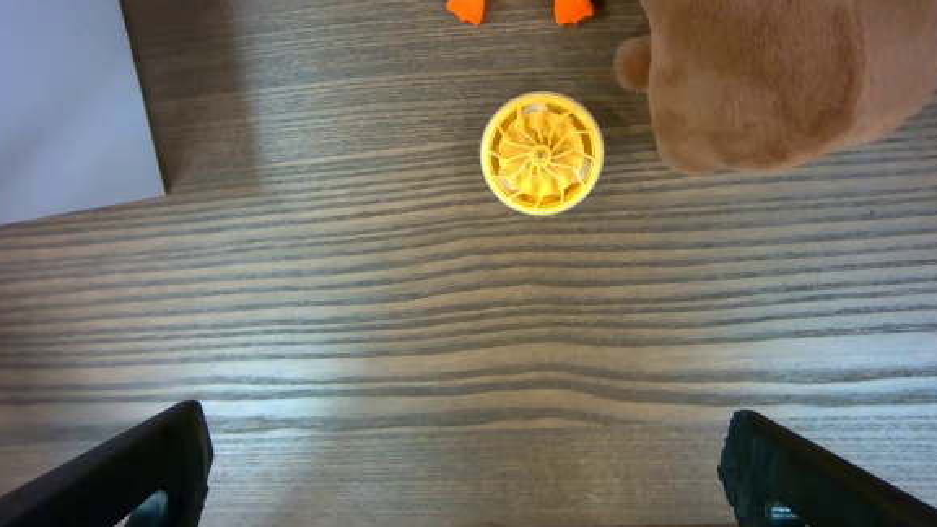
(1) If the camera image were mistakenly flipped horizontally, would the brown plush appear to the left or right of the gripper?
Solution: Left.
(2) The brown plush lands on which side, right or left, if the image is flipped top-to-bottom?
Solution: Right.
